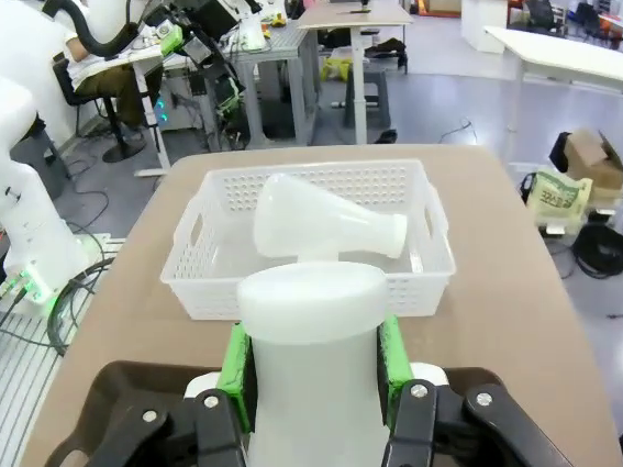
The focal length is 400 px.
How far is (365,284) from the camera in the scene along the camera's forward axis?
126mm

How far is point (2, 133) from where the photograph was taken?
497 mm

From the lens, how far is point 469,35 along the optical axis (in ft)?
15.563

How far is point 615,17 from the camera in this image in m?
4.083

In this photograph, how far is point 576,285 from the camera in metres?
1.486

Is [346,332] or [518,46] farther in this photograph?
[518,46]

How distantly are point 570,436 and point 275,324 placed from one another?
0.327 metres

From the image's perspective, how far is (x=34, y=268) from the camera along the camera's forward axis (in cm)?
61.8

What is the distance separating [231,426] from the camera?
3.60 inches

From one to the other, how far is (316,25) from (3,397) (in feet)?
6.228

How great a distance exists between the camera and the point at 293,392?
122 mm

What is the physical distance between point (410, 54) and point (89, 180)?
12.266 feet

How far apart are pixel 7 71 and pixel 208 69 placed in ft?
9.909

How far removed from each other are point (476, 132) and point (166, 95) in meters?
2.373

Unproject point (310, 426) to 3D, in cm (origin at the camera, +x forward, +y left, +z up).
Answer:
(12.3, 0.0, -6.4)

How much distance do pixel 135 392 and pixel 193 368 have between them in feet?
0.240

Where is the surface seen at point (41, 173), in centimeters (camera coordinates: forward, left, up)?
(232.7, 188.3, 44.7)

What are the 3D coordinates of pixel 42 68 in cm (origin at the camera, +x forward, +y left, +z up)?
(258.2, 221.9, 139.9)

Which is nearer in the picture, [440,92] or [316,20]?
[316,20]

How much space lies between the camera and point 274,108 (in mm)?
2499

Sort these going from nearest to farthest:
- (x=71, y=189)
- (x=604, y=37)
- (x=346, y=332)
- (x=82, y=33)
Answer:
(x=346, y=332) → (x=82, y=33) → (x=71, y=189) → (x=604, y=37)

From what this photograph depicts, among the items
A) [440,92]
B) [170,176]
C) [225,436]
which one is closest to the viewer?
[225,436]

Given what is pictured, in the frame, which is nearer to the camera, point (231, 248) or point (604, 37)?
point (231, 248)
